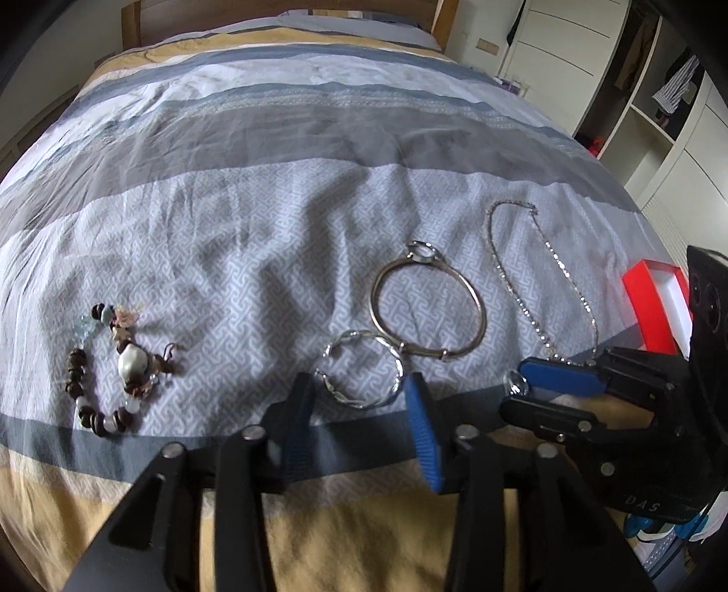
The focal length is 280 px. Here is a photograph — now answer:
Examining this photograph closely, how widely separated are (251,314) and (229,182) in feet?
0.363

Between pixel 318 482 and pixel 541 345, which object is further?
pixel 541 345

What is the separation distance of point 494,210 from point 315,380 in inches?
7.57

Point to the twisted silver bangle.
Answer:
(362, 370)

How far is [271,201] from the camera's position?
0.165m

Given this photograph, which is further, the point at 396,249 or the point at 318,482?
the point at 396,249

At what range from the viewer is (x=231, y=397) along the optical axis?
103mm

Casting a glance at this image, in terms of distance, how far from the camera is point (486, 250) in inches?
7.13

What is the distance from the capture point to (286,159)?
19.2 cm

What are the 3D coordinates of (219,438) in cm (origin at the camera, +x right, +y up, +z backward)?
(-5.7, -5.3, -9.3)

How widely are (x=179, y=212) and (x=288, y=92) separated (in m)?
0.270

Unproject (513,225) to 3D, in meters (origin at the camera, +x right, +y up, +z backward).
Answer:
(0.126, 0.067, -0.199)

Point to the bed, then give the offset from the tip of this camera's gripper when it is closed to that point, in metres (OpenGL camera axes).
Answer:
(228, 254), offset (-0.072, 0.063, -0.009)

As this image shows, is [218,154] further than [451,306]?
Yes

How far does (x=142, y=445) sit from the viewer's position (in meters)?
0.082

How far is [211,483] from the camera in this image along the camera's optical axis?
6.3 cm

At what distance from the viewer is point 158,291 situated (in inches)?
4.73

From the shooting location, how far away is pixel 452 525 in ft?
0.305

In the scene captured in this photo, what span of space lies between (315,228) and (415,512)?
0.158 m
